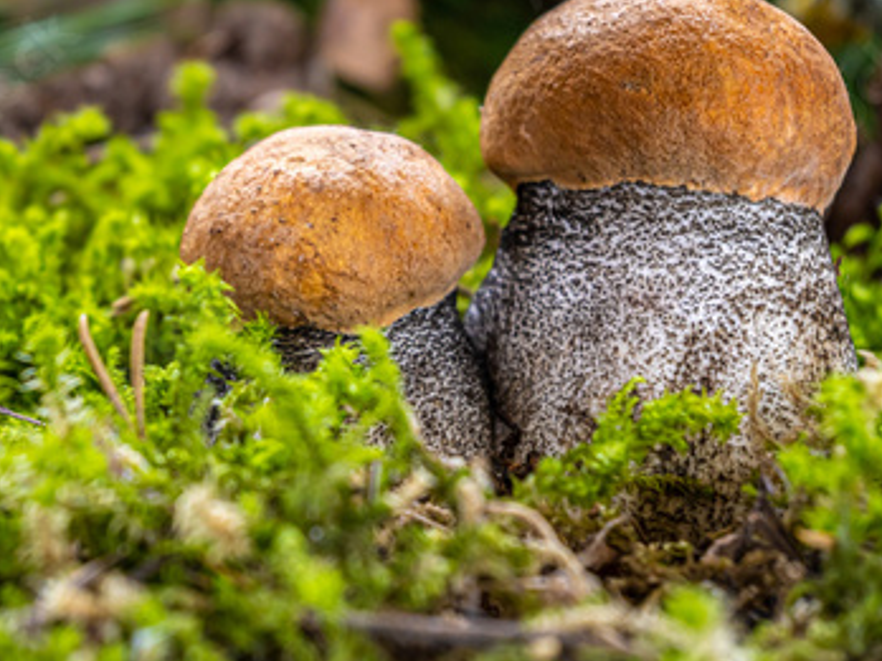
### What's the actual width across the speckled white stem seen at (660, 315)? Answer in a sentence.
Edge to edge, the speckled white stem seen at (660, 315) spans 6.6 cm.

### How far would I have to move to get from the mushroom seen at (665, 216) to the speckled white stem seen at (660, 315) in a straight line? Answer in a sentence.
A string stretched from the mushroom seen at (665, 216) to the speckled white stem seen at (660, 315) would measure 1.7 cm.

